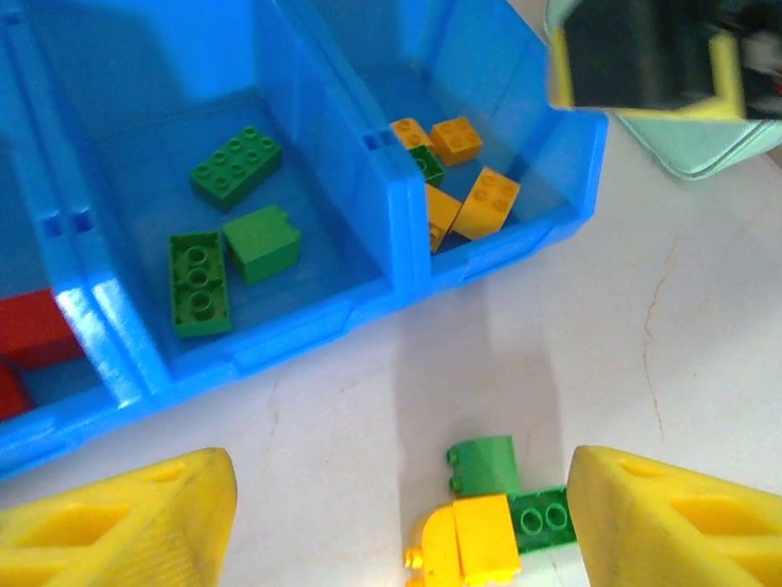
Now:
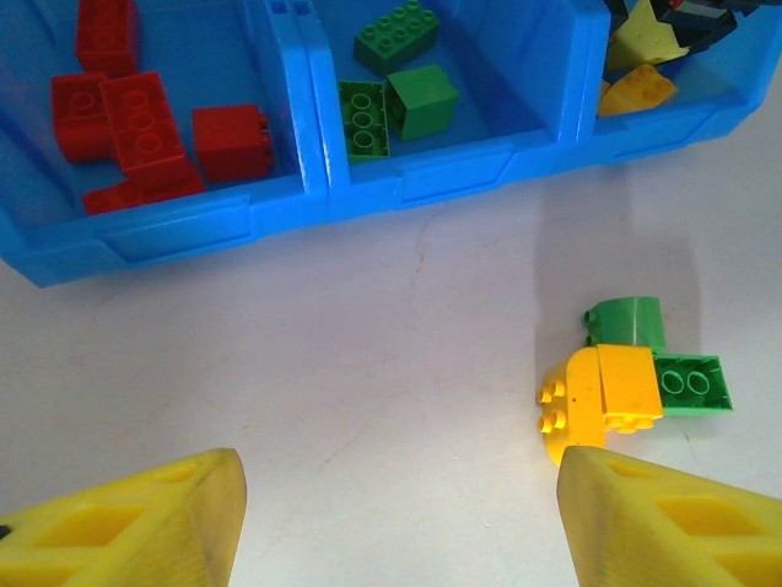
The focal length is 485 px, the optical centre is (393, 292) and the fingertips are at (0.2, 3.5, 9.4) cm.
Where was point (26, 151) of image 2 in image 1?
out of view
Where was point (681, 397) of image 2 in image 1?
[541, 536]
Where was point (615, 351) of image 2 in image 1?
[470, 506]
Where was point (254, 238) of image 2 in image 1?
[75, 447]
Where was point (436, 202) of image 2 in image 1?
[280, 362]
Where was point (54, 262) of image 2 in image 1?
out of view
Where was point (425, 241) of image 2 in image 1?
[279, 397]
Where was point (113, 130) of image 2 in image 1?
out of view
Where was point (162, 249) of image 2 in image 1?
out of view
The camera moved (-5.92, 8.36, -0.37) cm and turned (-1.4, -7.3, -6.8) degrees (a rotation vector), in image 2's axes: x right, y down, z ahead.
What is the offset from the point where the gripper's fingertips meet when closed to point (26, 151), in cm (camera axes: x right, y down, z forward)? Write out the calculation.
Match in image 1: out of view, so can't triangulate
Estimated depth ≈ 24.0 cm
Right of the camera ≈ -18.4 cm
Down from the camera ≈ -7.1 cm
From the fingertips = (right, down, depth) − fingertips = (-18.4, -7.1, 24.0) − (0.2, 3.5, 9.4) = (-18.6, -10.6, 14.6) cm
Between the fingers? no
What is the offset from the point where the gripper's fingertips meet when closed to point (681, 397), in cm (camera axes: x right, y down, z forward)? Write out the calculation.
Match in image 1: (541, 536)
Lens distortion: small
With the camera's turn undone = (541, 536) rotated by (1.4, 7.3, 6.8) degrees = (578, 552)
Parallax in y = 552 − 397 = 155 px
Pixels from centre = 552 − 292 = 260 px
Depth = (focal length × move down − pixels from centre × move ahead) ÷ parallax = (485 × 8.36 − 260 × (-0.37)) ÷ 155 = (4054.6 − (-96.2)) ÷ 155 = 4150.8 ÷ 155 = 26.8 cm
Right of the camera ≈ 16.2 cm
Down from the camera ≈ 5.8 cm
From the fingertips = (right, down, depth) − fingertips = (16.2, 5.8, 26.8) − (0.2, 3.5, 9.4) = (16.0, 2.3, 17.4) cm
Between the fingers? no
